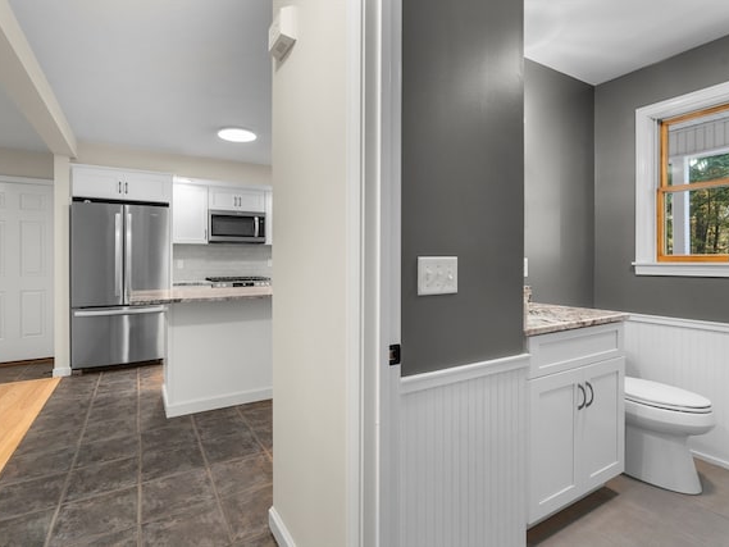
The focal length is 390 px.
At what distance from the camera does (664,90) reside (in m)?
2.63

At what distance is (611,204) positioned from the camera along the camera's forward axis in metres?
2.90

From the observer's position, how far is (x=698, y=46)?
2467 mm

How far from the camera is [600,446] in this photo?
5.94 feet

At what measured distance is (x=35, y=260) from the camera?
4605mm

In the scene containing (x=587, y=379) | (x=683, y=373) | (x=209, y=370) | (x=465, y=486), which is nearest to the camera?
(x=465, y=486)

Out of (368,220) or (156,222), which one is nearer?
(368,220)

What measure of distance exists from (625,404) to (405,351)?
1670 millimetres

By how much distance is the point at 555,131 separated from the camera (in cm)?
276

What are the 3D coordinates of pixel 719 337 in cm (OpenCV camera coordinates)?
(216, 39, 240)

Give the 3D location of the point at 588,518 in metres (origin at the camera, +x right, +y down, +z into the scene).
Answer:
(1.04, 1.13, 1.81)

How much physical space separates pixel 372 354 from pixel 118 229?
4.26 meters

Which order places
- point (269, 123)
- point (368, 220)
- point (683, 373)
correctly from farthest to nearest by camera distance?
point (269, 123) > point (683, 373) > point (368, 220)

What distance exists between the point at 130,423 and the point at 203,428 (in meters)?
0.56

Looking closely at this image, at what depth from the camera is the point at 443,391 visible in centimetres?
125

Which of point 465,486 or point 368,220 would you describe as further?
point 465,486

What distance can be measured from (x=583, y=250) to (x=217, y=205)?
13.7 ft

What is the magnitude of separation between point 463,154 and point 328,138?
45 cm

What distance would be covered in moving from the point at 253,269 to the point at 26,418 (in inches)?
123

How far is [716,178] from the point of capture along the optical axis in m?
2.54

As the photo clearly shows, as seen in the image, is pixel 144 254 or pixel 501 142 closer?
pixel 501 142

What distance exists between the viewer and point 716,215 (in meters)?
2.54

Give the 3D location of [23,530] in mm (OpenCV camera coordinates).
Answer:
(-1488, 1123, 1643)
